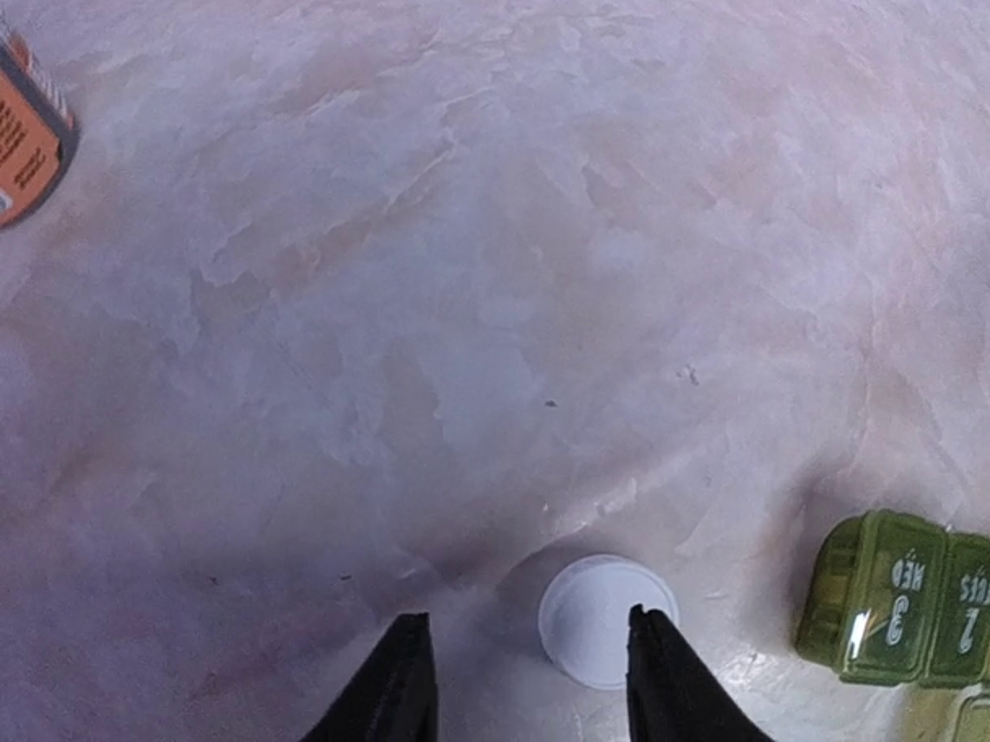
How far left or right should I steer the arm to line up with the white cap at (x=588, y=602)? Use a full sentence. The left-right offset of the white cap at (x=588, y=602) with respect to the end effector is 1.4 cm to the right.
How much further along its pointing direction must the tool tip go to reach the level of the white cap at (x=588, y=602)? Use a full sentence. Along the tool axis, the white cap at (x=588, y=602) sits beyond the tool tip by 2.2 cm.
